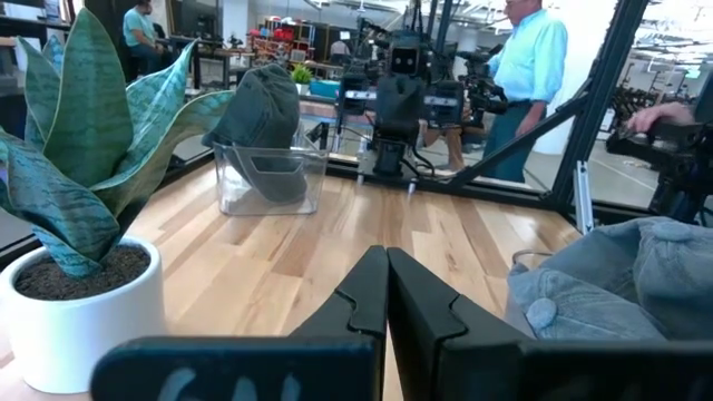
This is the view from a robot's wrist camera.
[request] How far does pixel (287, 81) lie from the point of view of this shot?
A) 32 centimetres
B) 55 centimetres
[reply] B
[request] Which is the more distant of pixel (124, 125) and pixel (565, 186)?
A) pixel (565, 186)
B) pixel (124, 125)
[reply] A
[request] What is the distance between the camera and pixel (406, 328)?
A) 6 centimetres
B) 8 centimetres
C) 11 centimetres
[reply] B
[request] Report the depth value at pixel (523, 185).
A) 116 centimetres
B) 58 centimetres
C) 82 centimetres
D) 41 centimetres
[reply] C
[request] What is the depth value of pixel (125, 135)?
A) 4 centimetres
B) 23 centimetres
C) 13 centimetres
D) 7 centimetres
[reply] B
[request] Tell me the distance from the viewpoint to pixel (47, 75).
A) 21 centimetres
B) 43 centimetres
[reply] A
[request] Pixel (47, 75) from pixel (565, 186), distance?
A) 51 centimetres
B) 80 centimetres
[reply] B
